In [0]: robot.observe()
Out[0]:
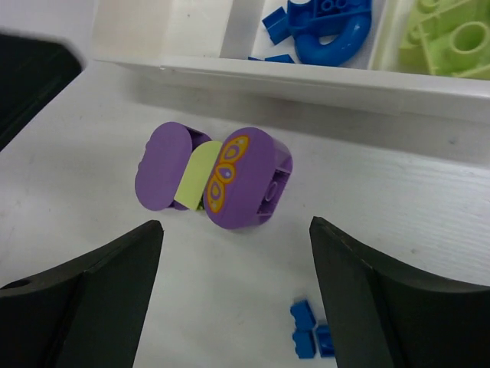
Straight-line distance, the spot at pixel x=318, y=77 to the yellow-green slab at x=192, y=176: 10.0cm.
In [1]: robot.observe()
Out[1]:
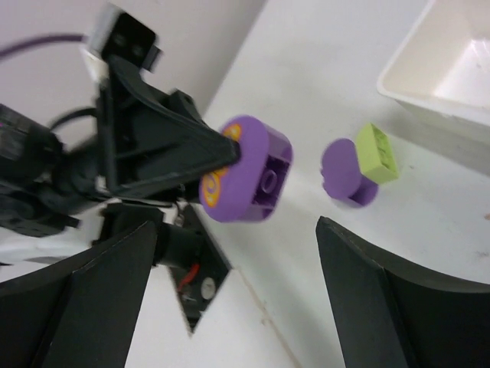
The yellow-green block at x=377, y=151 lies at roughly 25.7cm from the camera.
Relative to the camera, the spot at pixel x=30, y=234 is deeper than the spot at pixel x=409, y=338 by 24.7cm.
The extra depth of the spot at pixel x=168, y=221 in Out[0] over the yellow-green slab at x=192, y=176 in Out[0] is 4.5cm.
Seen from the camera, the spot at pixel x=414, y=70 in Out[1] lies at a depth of 24.8cm.
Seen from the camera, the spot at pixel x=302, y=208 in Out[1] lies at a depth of 34.5cm.
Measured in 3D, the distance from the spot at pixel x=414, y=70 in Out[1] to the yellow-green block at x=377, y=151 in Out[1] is 7.3cm.
